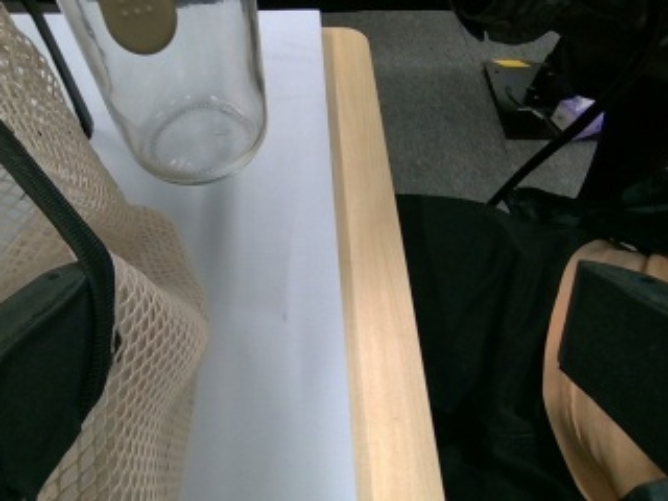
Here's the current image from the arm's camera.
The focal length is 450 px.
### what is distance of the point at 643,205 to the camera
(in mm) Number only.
439

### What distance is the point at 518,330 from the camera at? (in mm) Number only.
400

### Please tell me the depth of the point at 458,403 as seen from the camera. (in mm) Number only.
414

